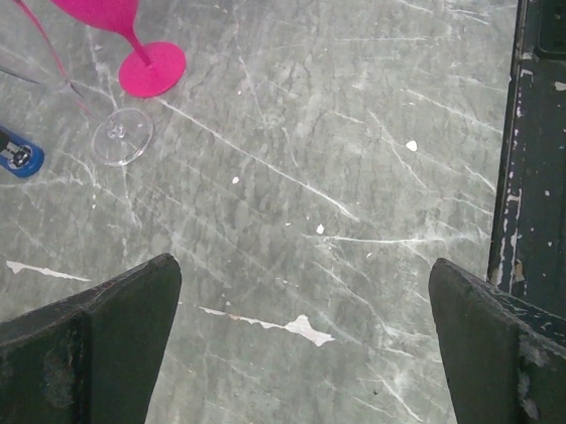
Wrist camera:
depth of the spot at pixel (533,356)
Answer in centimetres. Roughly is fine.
7 centimeters
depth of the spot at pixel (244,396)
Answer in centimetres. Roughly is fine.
33 centimeters
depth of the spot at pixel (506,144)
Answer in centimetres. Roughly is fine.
34 centimeters
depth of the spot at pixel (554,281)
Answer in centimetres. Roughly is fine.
29 centimeters
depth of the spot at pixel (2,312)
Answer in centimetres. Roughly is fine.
42 centimeters
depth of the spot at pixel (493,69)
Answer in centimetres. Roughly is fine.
37 centimeters
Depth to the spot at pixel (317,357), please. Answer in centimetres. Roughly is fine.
32 centimeters
